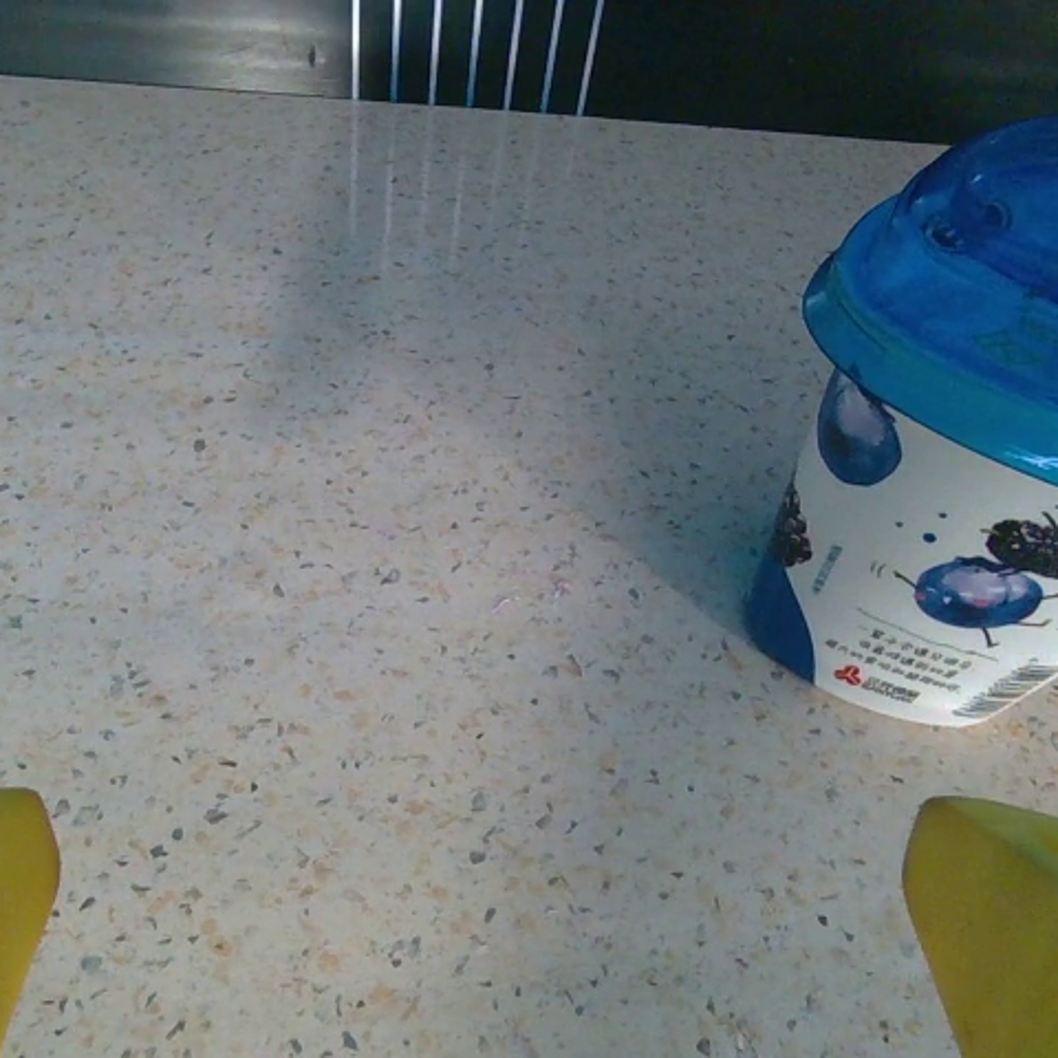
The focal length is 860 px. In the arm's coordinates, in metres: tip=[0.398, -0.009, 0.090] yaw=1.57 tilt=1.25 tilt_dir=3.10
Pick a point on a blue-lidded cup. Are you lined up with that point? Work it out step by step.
Blue-lidded cup: pixel (995, 441)
Spot straight below the gripper: (423, 1035)
Gap right in the image ≈ 0.078 m
Gap up in the image ≈ 0.062 m
Image right, in the arm's axes = (cos(yaw), sin(yaw)) = (cos(1.57), sin(1.57)) = (0.001, 1.000)
Image up, in the arm's axes = (-sin(yaw), cos(yaw)) = (-1.000, 0.001)
Move = gap right × image right + gap up × image up = 0.078 × (0.001, 1.000) + 0.062 × (-1.000, 0.001) = (-0.062, 0.078) m
Goal = tip + move = (0.398, -0.009) + (-0.062, 0.078) = (0.336, 0.069) m
Length of the move = √((-0.062)² + 0.078²) = 0.100 m
Lined up (within 0.02 m)? 0.100 ≥ 0.02, so no
